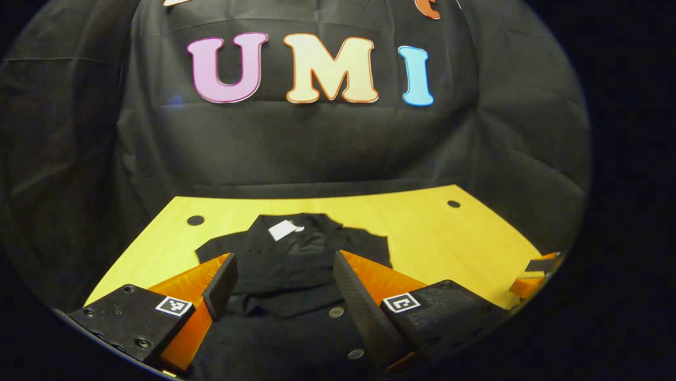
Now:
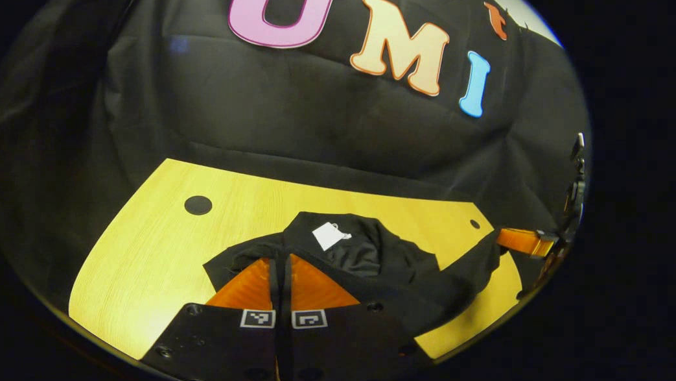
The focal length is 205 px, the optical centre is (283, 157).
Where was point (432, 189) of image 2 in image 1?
[412, 183]
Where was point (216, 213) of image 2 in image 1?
[207, 223]
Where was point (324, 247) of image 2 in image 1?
[276, 238]
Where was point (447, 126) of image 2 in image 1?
[399, 123]
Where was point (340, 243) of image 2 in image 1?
[292, 234]
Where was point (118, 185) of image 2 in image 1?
[144, 224]
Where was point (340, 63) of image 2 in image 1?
[282, 101]
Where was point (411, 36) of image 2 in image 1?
[334, 57]
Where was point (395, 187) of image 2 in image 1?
[373, 189]
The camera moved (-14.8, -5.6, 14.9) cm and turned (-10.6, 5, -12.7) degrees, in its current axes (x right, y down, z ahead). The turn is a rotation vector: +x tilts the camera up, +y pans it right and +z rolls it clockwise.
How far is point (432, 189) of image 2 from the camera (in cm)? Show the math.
In image 1: (412, 183)
Lens distortion: too large to triangulate
Estimated depth ≈ 66.7 cm
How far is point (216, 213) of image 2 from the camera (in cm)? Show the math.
In image 1: (207, 223)
Lens distortion: too large to triangulate
Estimated depth ≈ 32.7 cm
